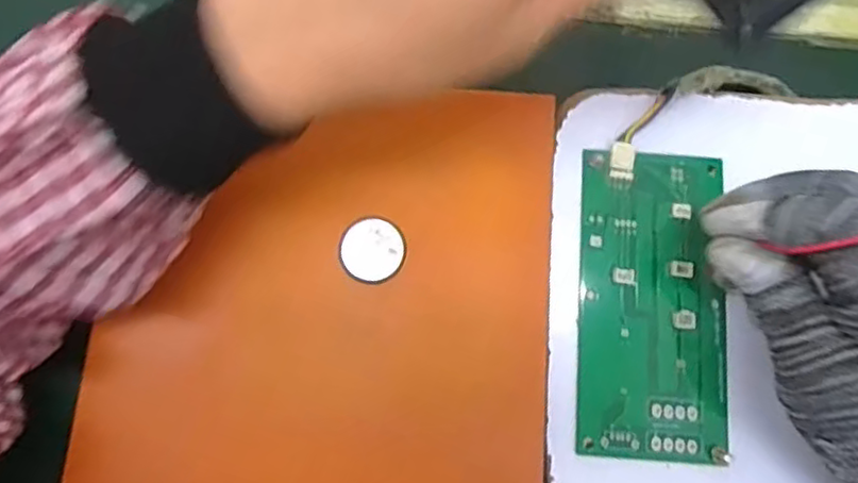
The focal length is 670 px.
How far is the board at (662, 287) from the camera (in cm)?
30.1
